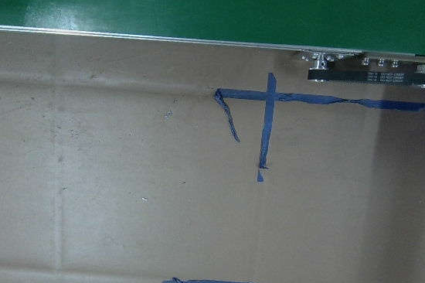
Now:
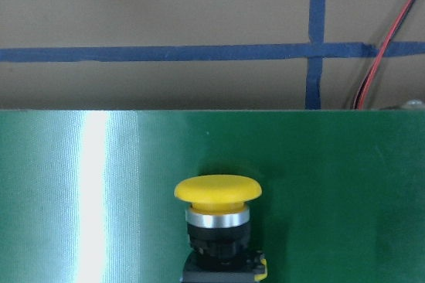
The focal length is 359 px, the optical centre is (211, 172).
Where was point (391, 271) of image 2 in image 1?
out of view
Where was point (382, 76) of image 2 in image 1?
out of view
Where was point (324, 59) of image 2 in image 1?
out of view
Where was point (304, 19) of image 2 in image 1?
out of view
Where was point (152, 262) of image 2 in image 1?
out of view
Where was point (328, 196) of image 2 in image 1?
out of view
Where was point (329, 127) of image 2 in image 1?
out of view
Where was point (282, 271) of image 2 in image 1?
out of view
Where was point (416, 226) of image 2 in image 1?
out of view
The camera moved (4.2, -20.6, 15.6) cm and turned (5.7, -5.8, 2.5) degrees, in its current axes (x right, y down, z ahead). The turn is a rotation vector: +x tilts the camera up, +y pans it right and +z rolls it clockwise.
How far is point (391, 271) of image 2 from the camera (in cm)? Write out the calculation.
Same point in image 1: out of view, so can't triangulate
Depth by eye ≈ 18.0 cm
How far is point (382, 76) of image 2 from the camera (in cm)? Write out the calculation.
Same point in image 1: out of view, so can't triangulate
Depth by eye ≈ 23.7 cm
